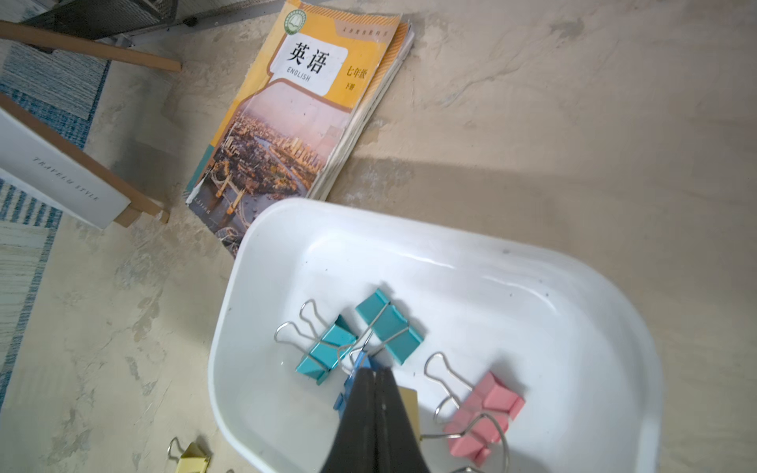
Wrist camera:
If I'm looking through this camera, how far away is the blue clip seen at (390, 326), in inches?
Close to 8.2 in.
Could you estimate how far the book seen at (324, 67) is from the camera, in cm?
Somewhere near 27.6 cm.
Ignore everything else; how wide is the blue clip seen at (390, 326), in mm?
Somewhere near 24 mm.
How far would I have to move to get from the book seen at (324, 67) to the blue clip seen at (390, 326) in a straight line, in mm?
Best guess: 246 mm.
